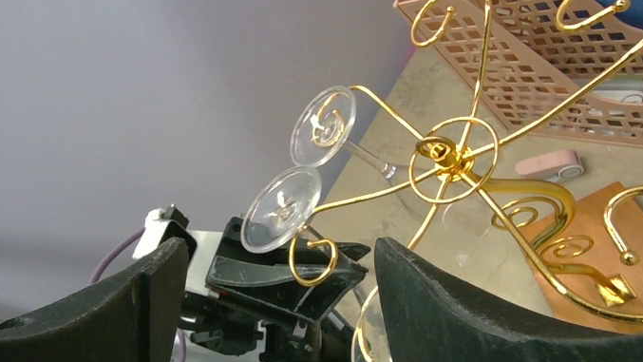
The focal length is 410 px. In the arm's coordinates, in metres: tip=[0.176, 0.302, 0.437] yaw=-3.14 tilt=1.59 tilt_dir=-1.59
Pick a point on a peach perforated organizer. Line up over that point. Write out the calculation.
Peach perforated organizer: pixel (521, 82)
Where the gripper would land: below the image
Error right in the image: about 0.078 m
Error up in the image: about 0.316 m
Image right, in the arm's axes = (cos(yaw), sin(yaw)) = (cos(-3.14), sin(-3.14)) = (-1.000, -0.002)
Image up, in the arm's axes = (-sin(yaw), cos(yaw)) = (0.002, -1.000)
Move = error right * image right + error up * image up = 0.078 * (-1.000, -0.002) + 0.316 * (0.002, -1.000) = (-0.077, -0.316) m
Target = tip + move = (0.176, 0.302) + (-0.077, -0.316) = (0.099, -0.014) m
Length of the move = sqrt((-0.077)^2 + (-0.316)^2) = 0.325 m
Lined up before moving (within 0.02 m)? 0.325 >= 0.02, so no
